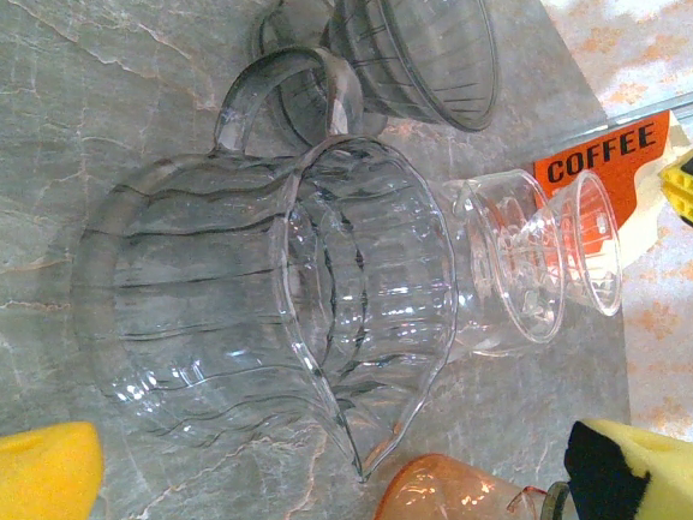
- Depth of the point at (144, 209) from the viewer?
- 14.0 cm
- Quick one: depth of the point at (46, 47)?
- 16.1 cm
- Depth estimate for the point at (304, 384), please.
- 11.2 cm
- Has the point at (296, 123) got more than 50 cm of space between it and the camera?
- Nope
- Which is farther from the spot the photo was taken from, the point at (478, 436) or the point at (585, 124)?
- The point at (585, 124)
